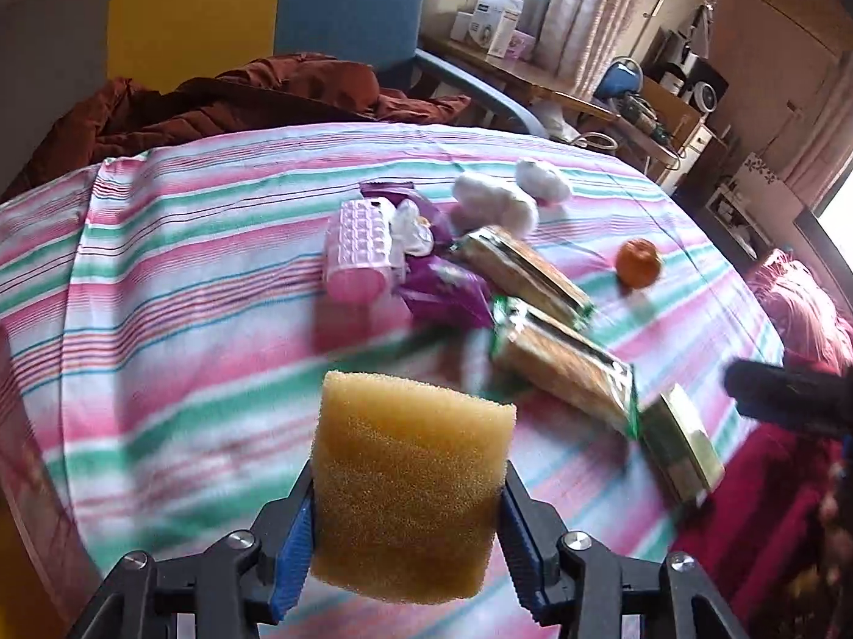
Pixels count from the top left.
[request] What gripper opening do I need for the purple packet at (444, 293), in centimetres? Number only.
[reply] 4.7
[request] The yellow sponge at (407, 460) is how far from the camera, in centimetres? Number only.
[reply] 9.1
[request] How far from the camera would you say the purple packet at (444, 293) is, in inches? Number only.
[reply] 7.5
